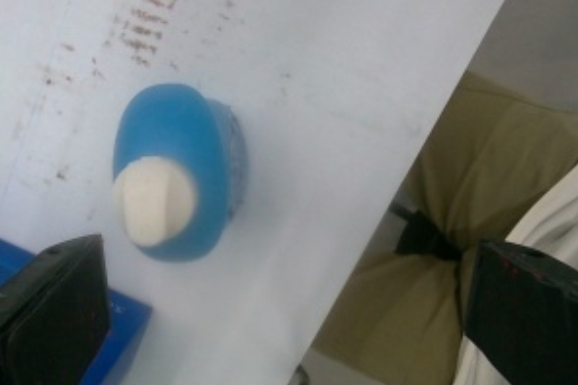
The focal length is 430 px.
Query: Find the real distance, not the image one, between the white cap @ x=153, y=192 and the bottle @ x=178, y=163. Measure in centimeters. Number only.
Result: 1.9
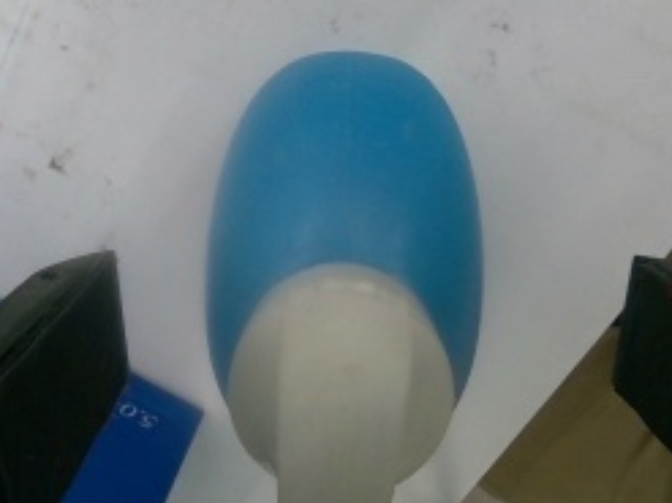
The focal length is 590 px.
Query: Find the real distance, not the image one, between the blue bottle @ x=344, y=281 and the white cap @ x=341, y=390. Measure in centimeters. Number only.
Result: 1.6
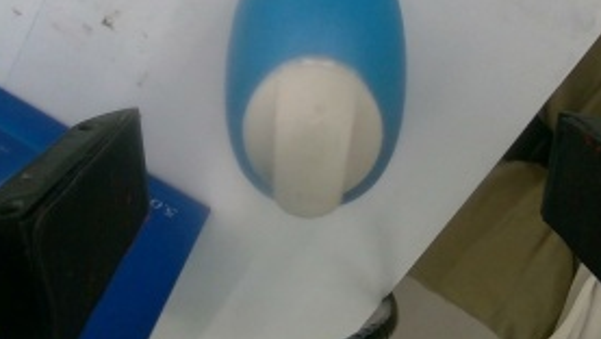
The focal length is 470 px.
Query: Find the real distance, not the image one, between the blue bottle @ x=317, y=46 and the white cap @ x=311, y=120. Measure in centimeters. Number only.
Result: 2.4
